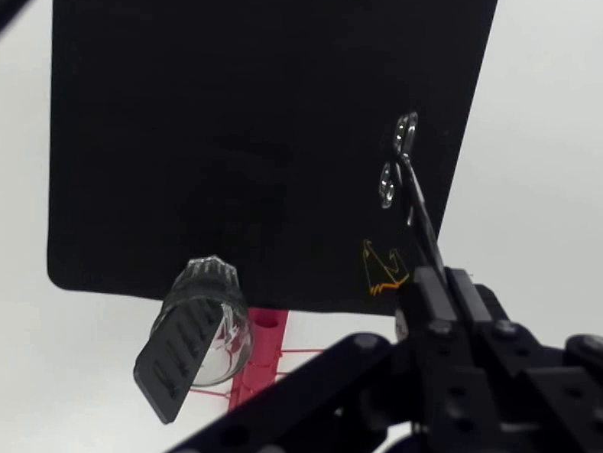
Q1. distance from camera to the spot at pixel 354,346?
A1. About 4.7 in

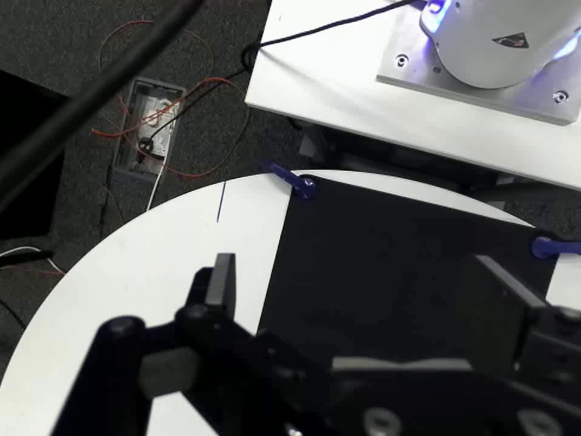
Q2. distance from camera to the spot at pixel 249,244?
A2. About 25.0 in

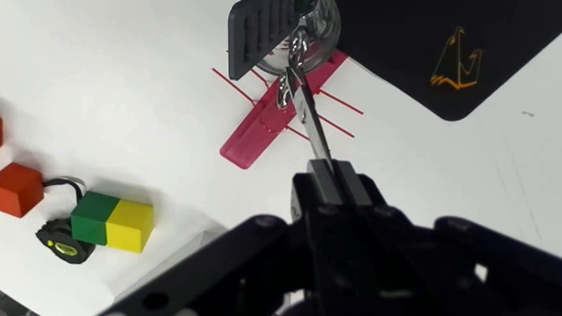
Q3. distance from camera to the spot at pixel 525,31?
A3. About 17.0 in

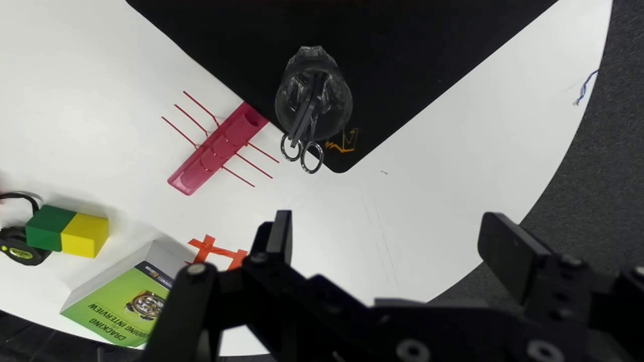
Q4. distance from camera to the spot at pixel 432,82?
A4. About 18.1 in

